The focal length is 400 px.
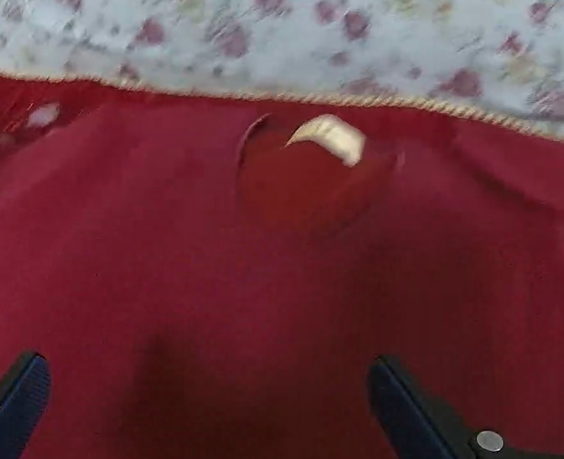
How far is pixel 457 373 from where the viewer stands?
0.481 ft

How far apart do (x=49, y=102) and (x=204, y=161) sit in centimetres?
21.4

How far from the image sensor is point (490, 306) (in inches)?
6.50

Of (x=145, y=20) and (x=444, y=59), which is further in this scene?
(x=145, y=20)

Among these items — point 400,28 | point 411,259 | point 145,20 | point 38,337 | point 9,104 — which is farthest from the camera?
point 9,104

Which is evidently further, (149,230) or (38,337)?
(149,230)

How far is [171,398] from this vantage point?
0.466 feet

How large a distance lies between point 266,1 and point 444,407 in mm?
294

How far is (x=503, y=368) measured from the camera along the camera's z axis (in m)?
0.146

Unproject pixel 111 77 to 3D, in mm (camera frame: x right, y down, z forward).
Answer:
(-164, -153, 347)

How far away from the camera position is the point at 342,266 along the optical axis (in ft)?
0.598

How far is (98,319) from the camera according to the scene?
15.8 centimetres

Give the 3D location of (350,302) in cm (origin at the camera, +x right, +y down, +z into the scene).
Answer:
(3.0, 3.1, 17.0)

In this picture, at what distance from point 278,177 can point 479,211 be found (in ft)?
0.382

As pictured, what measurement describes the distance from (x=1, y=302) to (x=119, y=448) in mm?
96

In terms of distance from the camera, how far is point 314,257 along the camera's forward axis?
186mm

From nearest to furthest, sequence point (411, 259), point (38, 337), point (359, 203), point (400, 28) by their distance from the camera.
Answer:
point (38, 337) < point (411, 259) < point (359, 203) < point (400, 28)

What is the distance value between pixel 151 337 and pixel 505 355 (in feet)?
0.512

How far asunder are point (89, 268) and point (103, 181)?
63mm

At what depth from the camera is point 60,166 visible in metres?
0.219

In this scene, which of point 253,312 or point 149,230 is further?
point 149,230

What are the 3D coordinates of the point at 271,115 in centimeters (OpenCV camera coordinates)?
(-0.6, -8.2, 28.0)

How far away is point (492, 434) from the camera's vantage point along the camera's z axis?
0.072 m
